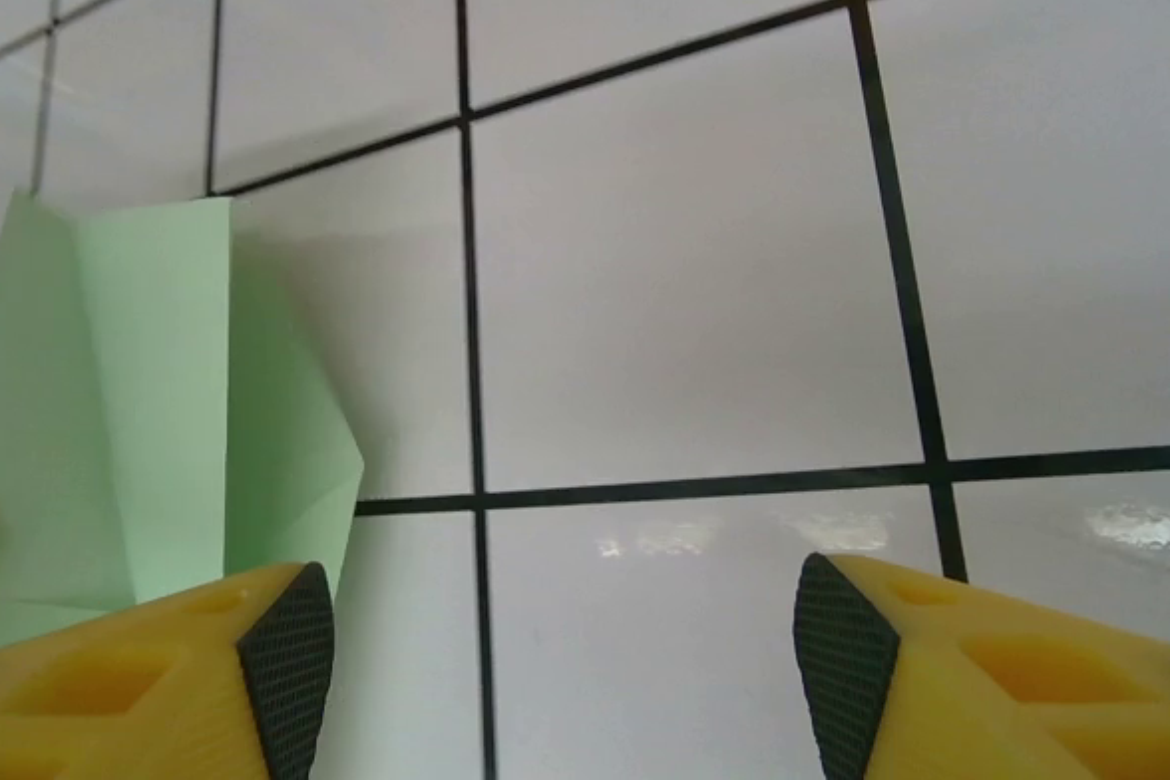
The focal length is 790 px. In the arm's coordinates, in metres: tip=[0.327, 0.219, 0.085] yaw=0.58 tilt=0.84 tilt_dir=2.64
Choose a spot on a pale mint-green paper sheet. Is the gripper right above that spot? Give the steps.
Pale mint-green paper sheet: pixel (138, 420)
Going straight down, the gripper lands at: (738, 564)
Offset right in the image ≈ -0.128 m
Offset up in the image ≈ 0.033 m
Image right, in the arm's axes = (cos(yaw), sin(yaw)) = (cos(0.58), sin(0.58)) = (0.836, 0.548)
Image up, in the arm's axes = (-sin(yaw), cos(yaw)) = (-0.548, 0.836)
Move = offset right × image right + offset up × image up = -0.128 × (0.836, 0.548) + 0.033 × (-0.548, 0.836) = (-0.125, -0.043) m
Goal = tip + move = (0.327, 0.219) + (-0.125, -0.043) = (0.202, 0.176) m
Length of the move = √((-0.125)² + (-0.043)²) = 0.132 m
Lined up (within 0.02 m)? 0.132 ≥ 0.02, so no
